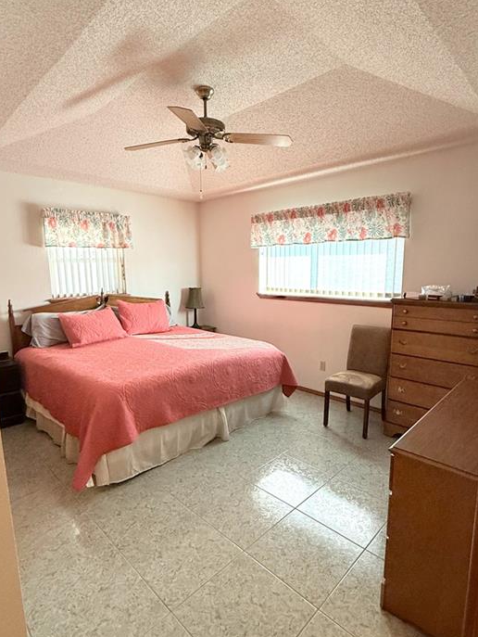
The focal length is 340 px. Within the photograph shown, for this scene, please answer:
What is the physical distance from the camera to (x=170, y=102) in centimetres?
261

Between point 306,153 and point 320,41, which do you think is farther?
point 306,153

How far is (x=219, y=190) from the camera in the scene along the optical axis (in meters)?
4.38

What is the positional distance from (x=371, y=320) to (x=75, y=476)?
9.39 feet

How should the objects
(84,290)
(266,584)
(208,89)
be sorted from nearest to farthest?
1. (266,584)
2. (208,89)
3. (84,290)

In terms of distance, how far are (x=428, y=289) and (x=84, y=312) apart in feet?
11.4

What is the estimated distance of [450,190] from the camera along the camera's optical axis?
9.44 feet

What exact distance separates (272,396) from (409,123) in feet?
8.43

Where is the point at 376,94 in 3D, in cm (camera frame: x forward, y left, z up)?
(237, -96, 155)

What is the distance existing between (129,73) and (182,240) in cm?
278

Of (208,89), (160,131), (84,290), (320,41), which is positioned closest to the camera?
(320,41)

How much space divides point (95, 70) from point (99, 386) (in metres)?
1.98

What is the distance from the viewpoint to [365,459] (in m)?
2.56

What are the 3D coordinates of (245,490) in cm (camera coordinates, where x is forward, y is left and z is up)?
(221, -4, -112)

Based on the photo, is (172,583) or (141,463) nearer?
(172,583)

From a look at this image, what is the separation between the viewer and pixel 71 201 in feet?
12.9

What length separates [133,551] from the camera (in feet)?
5.73

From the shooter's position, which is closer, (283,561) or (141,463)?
(283,561)

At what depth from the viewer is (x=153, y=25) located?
1.80 metres

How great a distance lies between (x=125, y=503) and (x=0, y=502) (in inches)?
61.4

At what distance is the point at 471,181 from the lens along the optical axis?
278 cm

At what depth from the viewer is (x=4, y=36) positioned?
1742 mm

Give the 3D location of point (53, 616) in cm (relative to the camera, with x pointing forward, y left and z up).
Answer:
(142, 77, -124)
